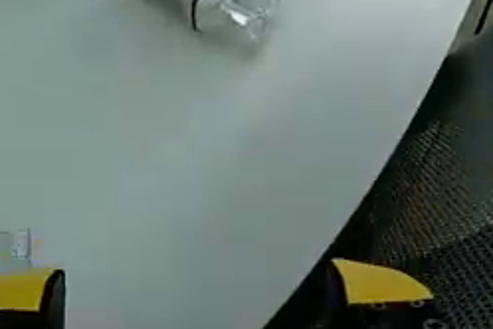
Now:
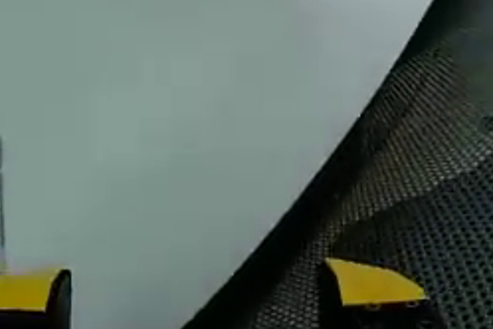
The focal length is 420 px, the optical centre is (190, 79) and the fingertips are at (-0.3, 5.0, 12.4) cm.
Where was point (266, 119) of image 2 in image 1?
[274, 208]
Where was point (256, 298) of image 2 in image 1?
out of view
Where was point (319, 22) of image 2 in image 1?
[322, 115]
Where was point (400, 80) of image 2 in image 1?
[404, 159]
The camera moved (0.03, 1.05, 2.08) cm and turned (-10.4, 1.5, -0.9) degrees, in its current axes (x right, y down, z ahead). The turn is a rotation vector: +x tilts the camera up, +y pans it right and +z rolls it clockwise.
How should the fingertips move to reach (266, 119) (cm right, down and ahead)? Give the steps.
Match in image 1: (274, 208)
Lens distortion: too large to triangulate
Estimated depth ≈ 18.5 cm
Right of the camera = (x − centre x) × depth ÷ focal length = (266 − 190) × 18.5 ÷ 420 = 3.3 cm
Down from the camera = (y − centre y) × depth ÷ focal length = (119 − 79) × 18.5 ÷ 420 = 1.8 cm
From the fingertips = (right, down, depth) − fingertips = (3.3, 1.8, 18.5) − (-0.3, 5.0, 12.4) = (3.6, -3.2, 6.1) cm
Is that point where the fingertips would close? no
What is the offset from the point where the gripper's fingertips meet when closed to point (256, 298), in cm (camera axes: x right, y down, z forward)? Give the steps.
Match in image 1: out of view, so can't triangulate
Estimated depth ≈ 14.6 cm
Right of the camera ≈ 2.6 cm
Down from the camera ≈ 8.5 cm
From the fingertips = (right, down, depth) − fingertips = (2.6, 8.5, 14.6) − (-0.3, 5.0, 12.4) = (2.9, 3.5, 2.2) cm
Is that point where the fingertips would close? no
